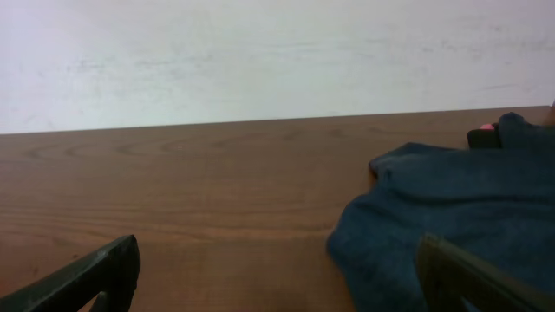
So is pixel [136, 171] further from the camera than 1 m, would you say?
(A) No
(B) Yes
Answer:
(A)
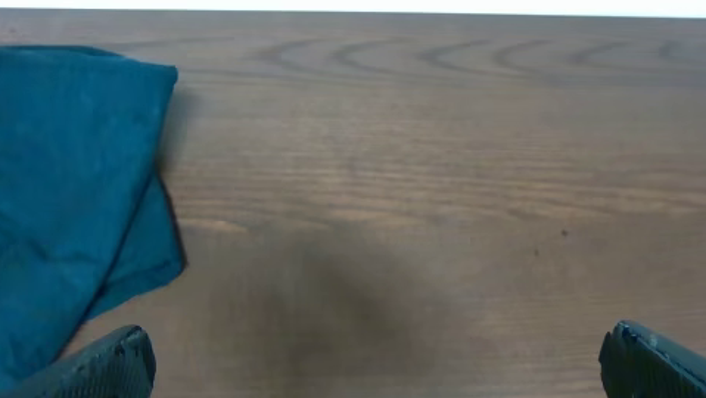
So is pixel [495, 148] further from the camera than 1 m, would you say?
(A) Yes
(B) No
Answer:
(B)
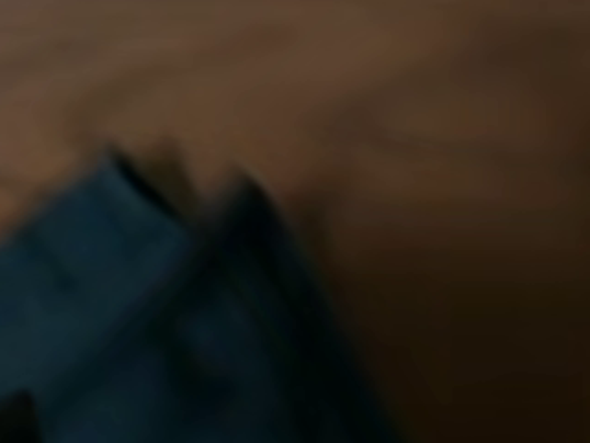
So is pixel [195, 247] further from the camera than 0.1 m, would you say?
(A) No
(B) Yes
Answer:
(B)
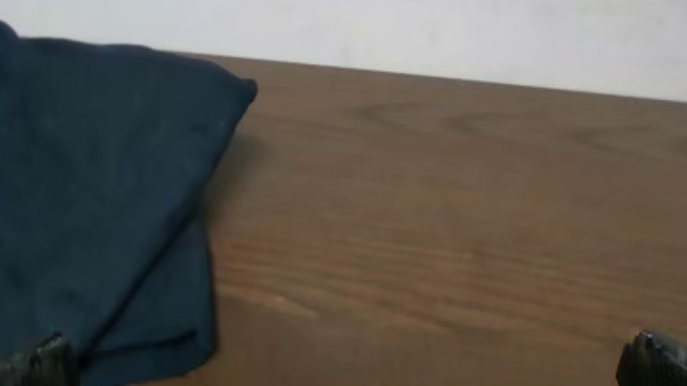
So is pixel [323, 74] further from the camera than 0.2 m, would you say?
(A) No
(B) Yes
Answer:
(B)
